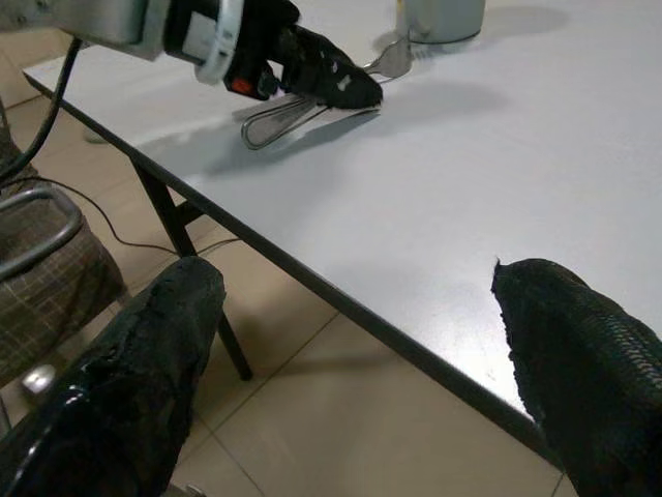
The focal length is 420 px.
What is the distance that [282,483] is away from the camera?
2.612 feet

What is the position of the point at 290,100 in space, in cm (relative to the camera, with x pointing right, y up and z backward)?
(-3.1, 11.7, -33.4)

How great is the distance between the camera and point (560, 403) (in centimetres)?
7.2

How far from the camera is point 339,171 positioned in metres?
0.275

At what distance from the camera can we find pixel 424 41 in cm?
38.2

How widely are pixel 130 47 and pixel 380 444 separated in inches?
30.90

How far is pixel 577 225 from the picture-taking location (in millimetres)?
206

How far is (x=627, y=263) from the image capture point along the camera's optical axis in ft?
0.606

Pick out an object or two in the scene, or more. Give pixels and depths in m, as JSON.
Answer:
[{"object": "table leg", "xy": [174, 220], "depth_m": 0.619}]

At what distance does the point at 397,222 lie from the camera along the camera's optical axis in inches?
9.29

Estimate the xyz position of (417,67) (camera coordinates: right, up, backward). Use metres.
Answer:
(0.076, 0.153, -0.356)

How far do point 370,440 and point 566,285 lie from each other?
2.686 feet

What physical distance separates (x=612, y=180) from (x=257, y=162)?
21.7cm

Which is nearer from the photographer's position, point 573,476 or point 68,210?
point 573,476

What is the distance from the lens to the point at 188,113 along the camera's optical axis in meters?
0.361

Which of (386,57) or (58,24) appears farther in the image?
(386,57)

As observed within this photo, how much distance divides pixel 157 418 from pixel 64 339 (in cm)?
84.1

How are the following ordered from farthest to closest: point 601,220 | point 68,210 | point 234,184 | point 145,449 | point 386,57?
point 68,210 > point 386,57 > point 234,184 > point 601,220 > point 145,449
